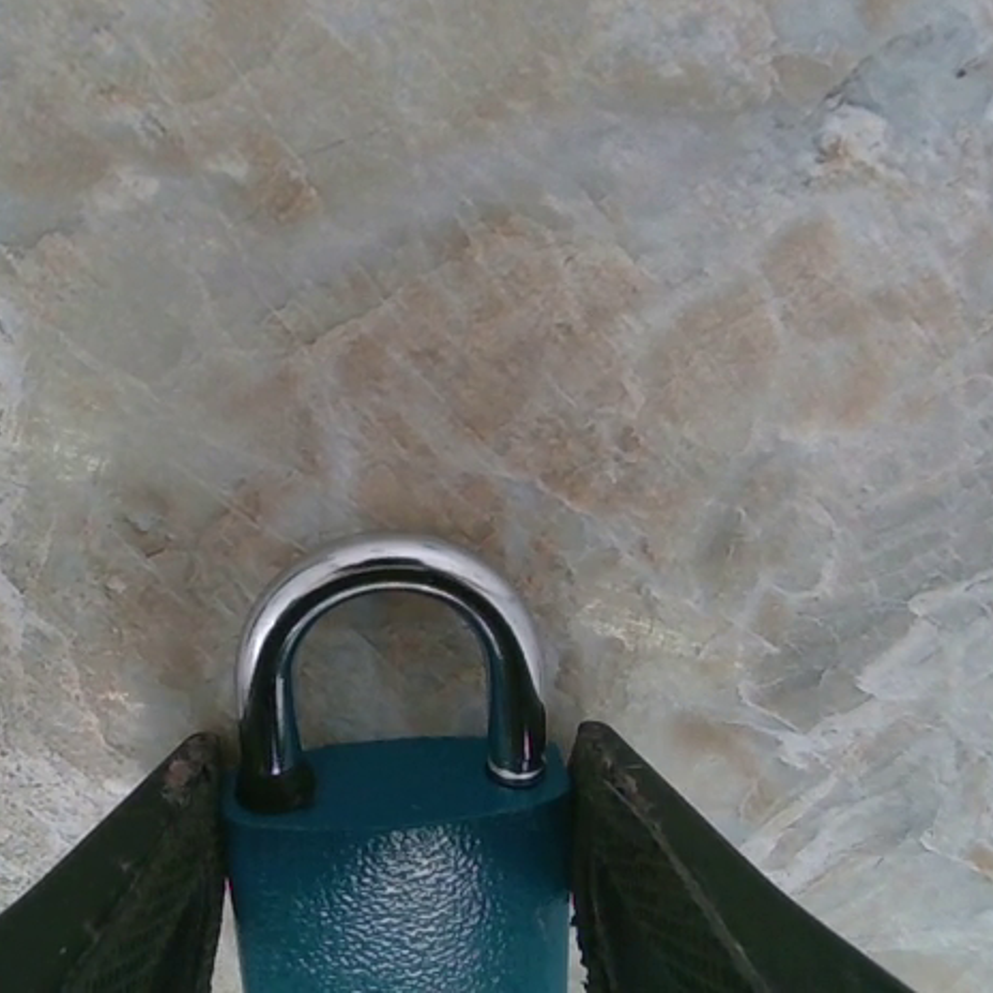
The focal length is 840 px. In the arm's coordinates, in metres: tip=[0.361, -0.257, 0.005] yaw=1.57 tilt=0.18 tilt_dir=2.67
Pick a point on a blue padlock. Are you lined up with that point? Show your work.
Blue padlock: pixel (399, 876)
Where the gripper would land: (396, 772)
Gap right in the picture ≈ -0.001 m
Gap up in the picture ≈ -0.003 m
Picture right, in the arm's axes = (cos(yaw), sin(yaw)) = (cos(1.57), sin(1.57)) = (0.001, 1.000)
Picture up, in the arm's axes = (-sin(yaw), cos(yaw)) = (-1.000, 0.001)
Move = gap right · picture right + gap up · picture up = -0.001 · (0.001, 1.000) + (-0.003) · (-1.000, 0.001) = (0.003, -0.001) m
Target = tip + move = (0.361, -0.257) + (0.003, -0.001) = (0.364, -0.258) m
Distance to move = √(0.003² + (-0.001)²) = 0.003 m
Lined up (within 0.02 m)? 0.003 < 0.02, so yes
